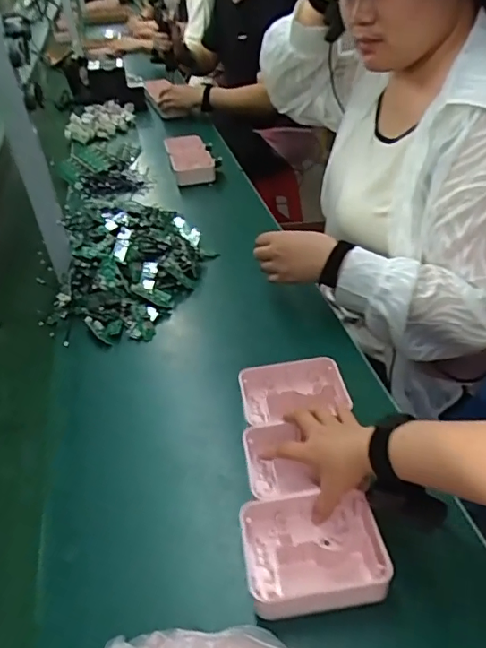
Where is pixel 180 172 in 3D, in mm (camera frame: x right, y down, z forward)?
(-154, -371, 1275)

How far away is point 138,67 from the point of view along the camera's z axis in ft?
7.454

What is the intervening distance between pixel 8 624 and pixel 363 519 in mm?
380

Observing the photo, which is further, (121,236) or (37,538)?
(121,236)

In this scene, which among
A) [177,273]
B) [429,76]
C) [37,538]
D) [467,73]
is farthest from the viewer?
[177,273]

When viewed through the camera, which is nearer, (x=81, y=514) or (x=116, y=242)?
(x=81, y=514)

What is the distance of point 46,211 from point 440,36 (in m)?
0.663

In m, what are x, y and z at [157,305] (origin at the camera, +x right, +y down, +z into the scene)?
(-0.143, -0.031, 0.865)

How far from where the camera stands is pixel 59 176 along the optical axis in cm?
129.6

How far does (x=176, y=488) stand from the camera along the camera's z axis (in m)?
0.612

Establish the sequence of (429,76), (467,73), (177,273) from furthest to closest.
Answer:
(177,273) → (429,76) → (467,73)

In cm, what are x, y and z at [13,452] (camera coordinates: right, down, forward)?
(-28.3, 15.8, 64.3)

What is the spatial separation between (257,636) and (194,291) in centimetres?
58.7

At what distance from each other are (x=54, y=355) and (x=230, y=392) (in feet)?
0.928

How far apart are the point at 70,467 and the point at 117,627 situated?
18.4 centimetres

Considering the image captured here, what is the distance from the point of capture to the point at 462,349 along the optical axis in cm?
74.6

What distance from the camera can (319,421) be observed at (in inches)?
22.13

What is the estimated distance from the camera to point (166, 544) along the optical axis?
0.583m

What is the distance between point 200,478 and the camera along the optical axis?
0.614 meters

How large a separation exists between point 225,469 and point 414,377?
0.434 m

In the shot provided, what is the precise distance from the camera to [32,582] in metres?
0.562

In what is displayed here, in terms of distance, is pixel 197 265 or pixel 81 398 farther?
pixel 197 265

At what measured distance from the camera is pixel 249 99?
164.8 centimetres
